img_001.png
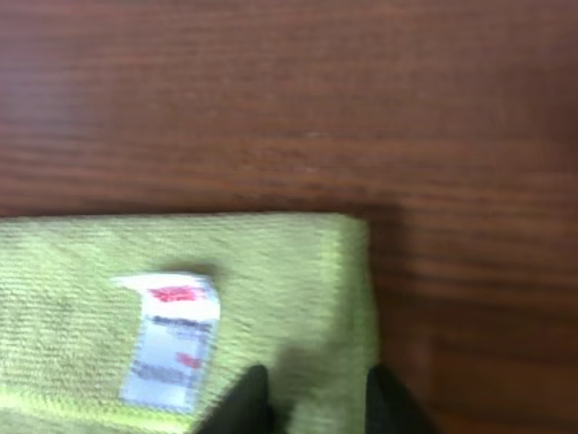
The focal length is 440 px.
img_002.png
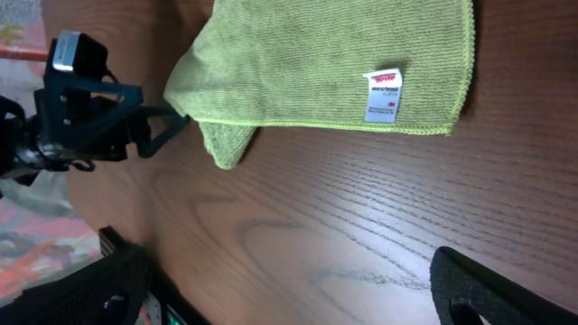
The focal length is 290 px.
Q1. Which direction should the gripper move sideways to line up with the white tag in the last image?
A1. Right

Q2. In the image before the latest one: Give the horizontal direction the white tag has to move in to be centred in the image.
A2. Right

